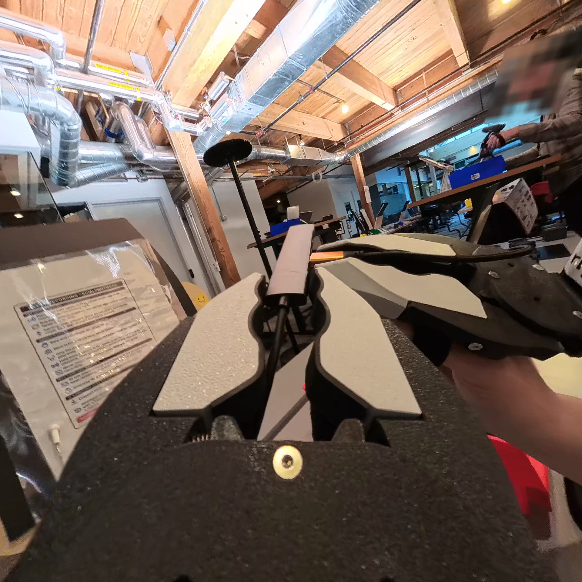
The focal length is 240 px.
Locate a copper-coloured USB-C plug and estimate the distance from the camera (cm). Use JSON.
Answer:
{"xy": [327, 256], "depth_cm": 15.2}

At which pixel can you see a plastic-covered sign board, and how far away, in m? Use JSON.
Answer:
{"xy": [78, 340], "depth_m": 0.340}

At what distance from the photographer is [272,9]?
243.6 cm

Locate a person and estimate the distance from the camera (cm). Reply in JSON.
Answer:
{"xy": [551, 132], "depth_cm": 147.3}

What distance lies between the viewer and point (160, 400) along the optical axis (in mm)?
64

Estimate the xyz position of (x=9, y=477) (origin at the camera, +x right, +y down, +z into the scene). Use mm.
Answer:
(-302, 199, 261)

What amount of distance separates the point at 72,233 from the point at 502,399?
633 mm

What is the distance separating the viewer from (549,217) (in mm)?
2626

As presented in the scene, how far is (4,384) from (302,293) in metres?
0.393

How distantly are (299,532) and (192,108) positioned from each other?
3916 millimetres

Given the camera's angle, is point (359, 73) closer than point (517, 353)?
No

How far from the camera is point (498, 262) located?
156 mm

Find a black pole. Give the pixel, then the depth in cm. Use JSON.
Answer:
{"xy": [245, 201], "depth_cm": 202.9}

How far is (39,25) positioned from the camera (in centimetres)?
175.4

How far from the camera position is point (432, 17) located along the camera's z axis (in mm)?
3421

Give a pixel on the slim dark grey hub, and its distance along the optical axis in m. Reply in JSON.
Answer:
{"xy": [294, 252], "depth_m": 0.157}

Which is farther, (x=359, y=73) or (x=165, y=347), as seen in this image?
(x=359, y=73)

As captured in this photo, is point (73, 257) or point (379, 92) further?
point (379, 92)

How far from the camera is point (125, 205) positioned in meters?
3.592

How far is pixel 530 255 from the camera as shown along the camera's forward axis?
42.67 inches

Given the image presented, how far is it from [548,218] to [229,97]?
3586mm

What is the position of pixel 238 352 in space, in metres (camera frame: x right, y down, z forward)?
(-0.017, 0.020, 0.079)
